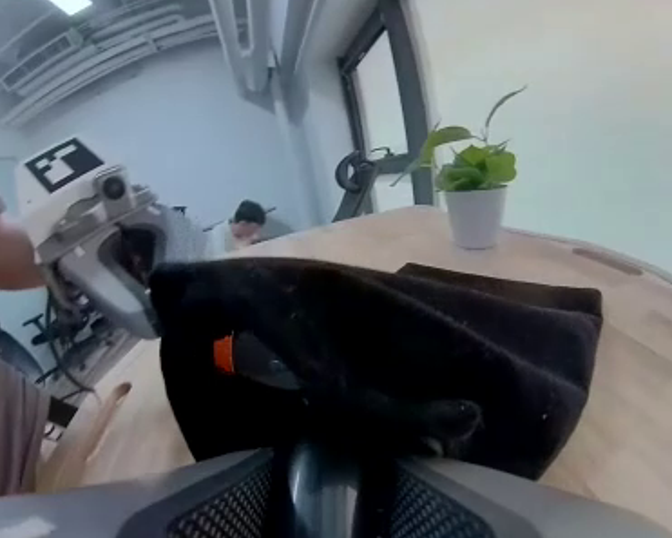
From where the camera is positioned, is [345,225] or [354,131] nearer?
[345,225]

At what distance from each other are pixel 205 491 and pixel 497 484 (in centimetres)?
8.8

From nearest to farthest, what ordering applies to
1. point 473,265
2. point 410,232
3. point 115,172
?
point 115,172 < point 473,265 < point 410,232

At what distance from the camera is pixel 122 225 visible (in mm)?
173

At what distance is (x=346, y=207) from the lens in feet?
4.045

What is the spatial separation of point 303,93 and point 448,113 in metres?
1.471

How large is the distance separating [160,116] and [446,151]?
3.094 metres

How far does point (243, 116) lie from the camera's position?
2.639m

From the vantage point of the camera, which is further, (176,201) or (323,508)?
(176,201)

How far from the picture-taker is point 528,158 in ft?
2.559

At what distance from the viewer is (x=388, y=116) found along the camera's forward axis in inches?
63.36

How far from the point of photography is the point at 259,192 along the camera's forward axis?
289.6 centimetres

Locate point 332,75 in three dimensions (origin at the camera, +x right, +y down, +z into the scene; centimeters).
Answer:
(-2.8, -149.4, 195.4)

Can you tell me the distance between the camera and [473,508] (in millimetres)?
50

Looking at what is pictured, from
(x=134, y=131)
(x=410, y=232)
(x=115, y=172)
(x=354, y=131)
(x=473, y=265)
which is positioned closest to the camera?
(x=115, y=172)

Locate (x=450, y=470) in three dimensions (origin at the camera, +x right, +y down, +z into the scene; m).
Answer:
(0.040, 0.067, 0.073)

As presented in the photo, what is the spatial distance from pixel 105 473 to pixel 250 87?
3189 millimetres

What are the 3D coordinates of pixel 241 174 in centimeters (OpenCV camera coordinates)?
(-97.3, -100.5, 280.0)

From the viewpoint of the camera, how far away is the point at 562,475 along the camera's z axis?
0.313 ft

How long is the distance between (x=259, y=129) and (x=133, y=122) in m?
1.313

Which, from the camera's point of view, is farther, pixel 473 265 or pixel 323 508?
pixel 473 265

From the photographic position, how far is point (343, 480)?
0.268 ft

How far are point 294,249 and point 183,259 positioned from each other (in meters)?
0.525
